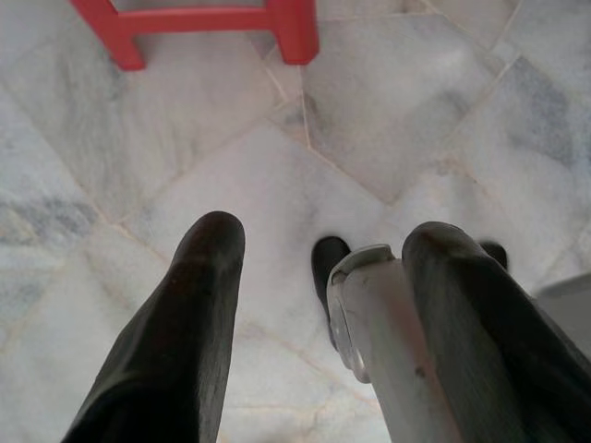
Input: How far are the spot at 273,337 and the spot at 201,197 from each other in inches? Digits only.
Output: 10.2
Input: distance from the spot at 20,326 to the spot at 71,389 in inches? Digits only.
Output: 5.4
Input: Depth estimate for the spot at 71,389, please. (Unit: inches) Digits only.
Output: 24.7
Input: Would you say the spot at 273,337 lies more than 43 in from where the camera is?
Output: no
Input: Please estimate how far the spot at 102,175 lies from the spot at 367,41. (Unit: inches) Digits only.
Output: 19.6
